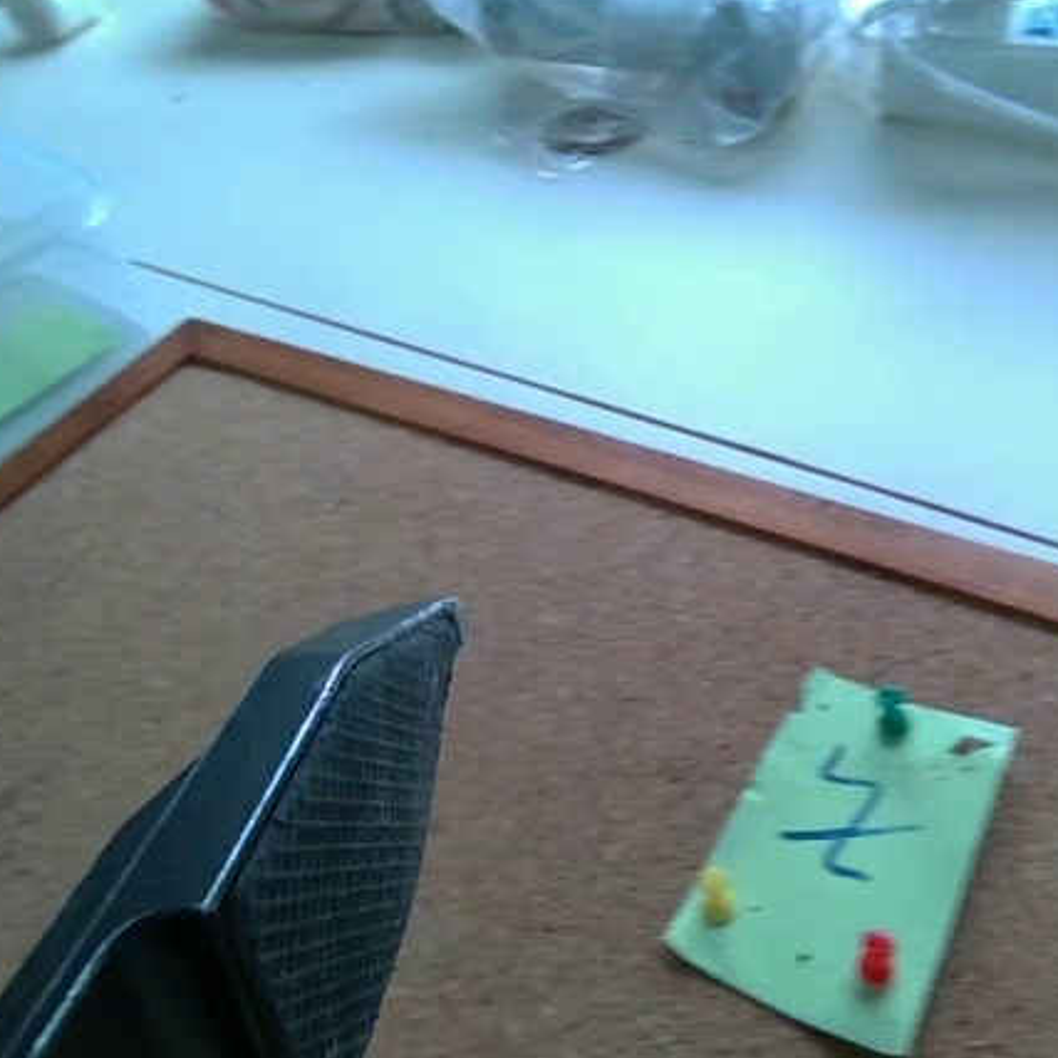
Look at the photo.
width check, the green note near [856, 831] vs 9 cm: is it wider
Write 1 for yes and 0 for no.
0

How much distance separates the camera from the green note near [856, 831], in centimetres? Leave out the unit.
20.6

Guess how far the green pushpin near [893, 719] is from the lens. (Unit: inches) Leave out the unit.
8.6

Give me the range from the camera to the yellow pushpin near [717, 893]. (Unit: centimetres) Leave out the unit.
19.8

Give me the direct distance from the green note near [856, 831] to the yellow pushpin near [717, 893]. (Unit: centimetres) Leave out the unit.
3.2

